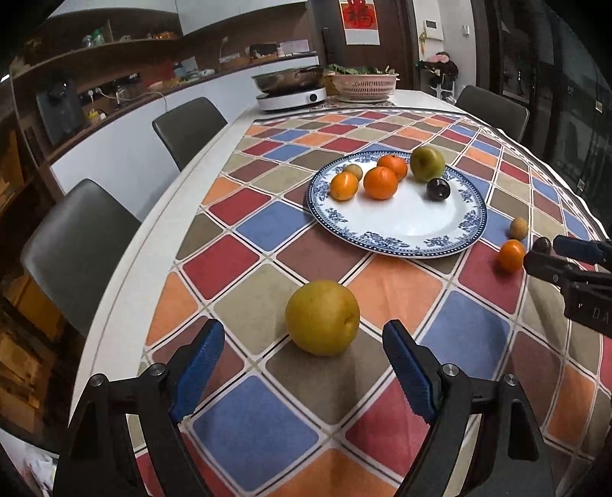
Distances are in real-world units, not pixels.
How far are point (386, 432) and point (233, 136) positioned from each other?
0.665m

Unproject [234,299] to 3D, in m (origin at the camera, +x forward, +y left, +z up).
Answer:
(0.198, 0.061, -0.035)

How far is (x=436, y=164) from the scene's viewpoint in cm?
24.0

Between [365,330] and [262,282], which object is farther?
[262,282]

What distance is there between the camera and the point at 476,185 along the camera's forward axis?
26.1 cm

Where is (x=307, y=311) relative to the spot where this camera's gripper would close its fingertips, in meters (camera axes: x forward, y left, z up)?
(0.002, -0.002, 0.006)

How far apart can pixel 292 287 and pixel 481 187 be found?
30.0 centimetres

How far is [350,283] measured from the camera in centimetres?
19.1

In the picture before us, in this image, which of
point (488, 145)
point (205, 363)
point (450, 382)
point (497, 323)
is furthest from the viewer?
point (488, 145)

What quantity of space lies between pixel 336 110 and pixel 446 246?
0.594m

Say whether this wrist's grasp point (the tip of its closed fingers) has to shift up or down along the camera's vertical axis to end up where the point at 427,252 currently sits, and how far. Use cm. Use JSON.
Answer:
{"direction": "up", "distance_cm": 4.2}

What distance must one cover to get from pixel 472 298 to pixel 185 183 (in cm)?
47.5

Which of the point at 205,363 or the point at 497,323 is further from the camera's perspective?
the point at 497,323

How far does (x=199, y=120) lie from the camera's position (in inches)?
28.42

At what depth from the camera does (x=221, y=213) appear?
0.969 feet

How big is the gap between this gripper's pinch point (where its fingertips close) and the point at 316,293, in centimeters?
1.8

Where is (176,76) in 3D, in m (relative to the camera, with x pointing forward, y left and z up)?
(1.396, 1.143, 1.656)

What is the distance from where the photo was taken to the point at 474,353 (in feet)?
0.423

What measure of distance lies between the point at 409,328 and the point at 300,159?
31.2 cm

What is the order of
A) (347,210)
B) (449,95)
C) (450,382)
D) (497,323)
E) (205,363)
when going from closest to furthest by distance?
(450,382) → (205,363) → (497,323) → (347,210) → (449,95)

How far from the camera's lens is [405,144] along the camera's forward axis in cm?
36.5

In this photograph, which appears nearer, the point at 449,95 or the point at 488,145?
the point at 488,145

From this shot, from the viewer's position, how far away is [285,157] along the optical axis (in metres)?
0.382

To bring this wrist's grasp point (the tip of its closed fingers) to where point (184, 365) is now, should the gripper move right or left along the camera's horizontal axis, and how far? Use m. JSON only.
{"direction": "left", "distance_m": 0.045}

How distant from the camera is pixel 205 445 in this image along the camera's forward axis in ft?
0.379

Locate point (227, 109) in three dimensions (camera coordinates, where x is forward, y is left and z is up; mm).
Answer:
(1594, 632, 1248)

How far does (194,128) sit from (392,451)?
965 mm
